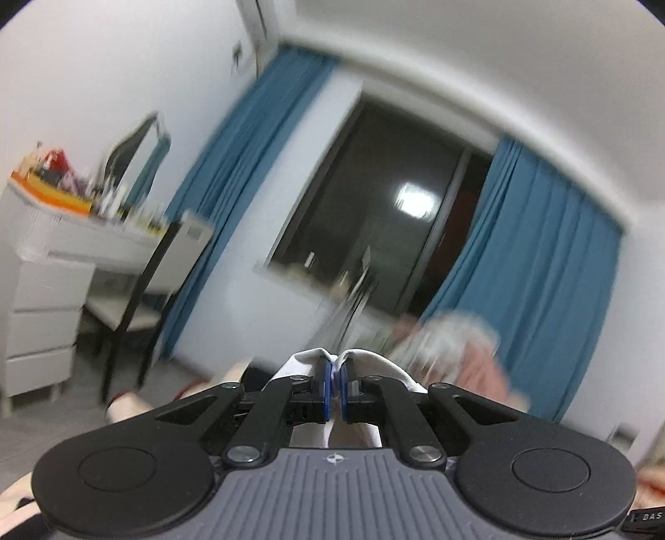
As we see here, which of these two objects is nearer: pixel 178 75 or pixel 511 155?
pixel 178 75

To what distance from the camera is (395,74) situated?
1.673m

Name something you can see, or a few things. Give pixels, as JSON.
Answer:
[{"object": "dark window", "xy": [390, 207]}, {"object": "mirror", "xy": [137, 157]}, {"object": "white dressing table", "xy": [63, 249]}]

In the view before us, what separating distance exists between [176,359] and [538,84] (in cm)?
289.4

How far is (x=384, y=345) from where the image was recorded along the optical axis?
5.136 feet

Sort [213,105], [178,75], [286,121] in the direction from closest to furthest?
[178,75]
[213,105]
[286,121]

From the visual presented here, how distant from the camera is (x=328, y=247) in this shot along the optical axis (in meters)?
1.974

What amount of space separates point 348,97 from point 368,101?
0.532 feet

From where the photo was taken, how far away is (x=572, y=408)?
66.23 inches

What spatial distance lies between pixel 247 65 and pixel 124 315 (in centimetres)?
172.1

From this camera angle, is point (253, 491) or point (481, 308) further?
point (481, 308)

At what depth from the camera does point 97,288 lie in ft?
3.952

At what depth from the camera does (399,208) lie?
1991 mm

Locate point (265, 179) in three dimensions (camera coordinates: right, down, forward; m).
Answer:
(-0.447, -0.725, 1.877)

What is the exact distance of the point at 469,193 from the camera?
198.5cm

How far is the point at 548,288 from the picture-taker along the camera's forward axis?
1.748 m

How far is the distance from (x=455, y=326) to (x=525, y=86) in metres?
1.561

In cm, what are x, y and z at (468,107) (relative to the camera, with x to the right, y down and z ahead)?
(87.9, -121.3, 164.9)
